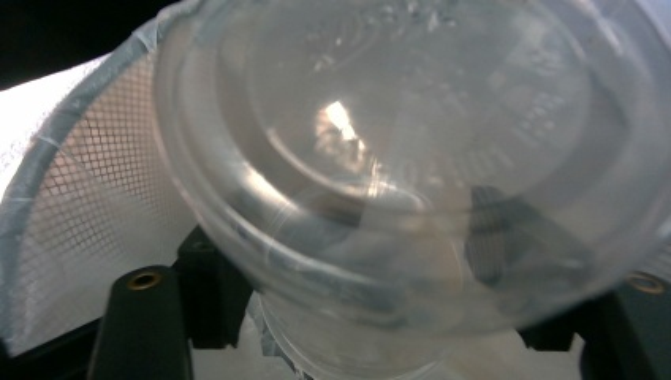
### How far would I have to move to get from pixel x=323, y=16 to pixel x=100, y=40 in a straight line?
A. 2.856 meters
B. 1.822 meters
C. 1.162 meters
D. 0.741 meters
C. 1.162 meters

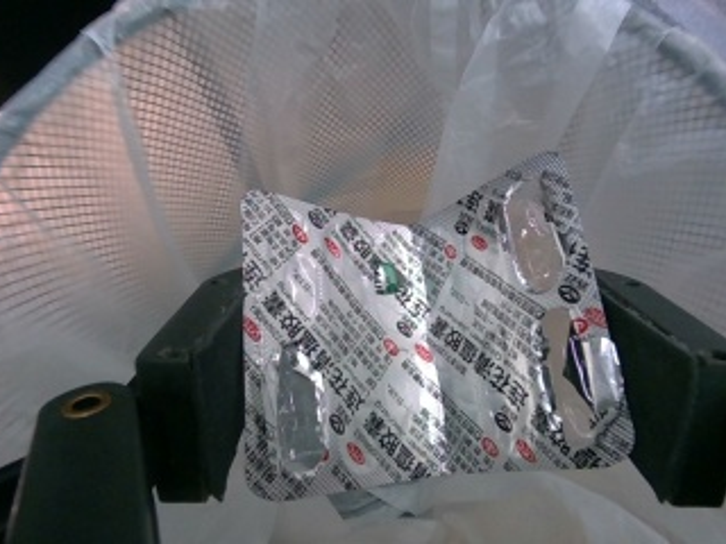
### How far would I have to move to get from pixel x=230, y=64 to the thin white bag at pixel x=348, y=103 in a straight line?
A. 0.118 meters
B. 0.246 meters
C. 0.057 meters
C. 0.057 meters

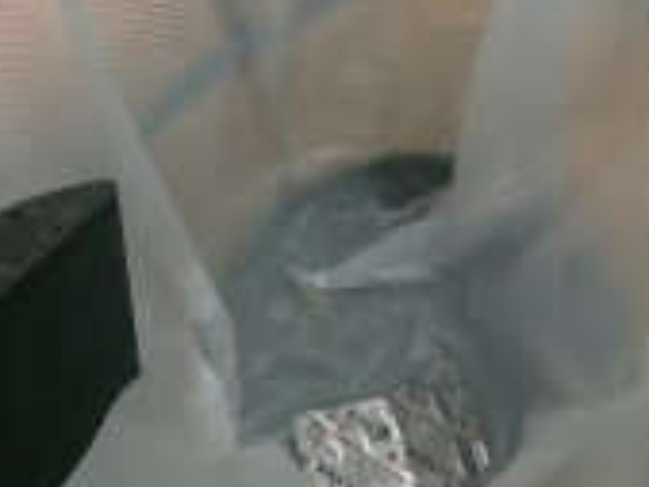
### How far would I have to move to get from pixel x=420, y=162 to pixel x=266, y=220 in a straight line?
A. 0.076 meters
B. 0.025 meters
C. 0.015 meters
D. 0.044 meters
A. 0.076 meters

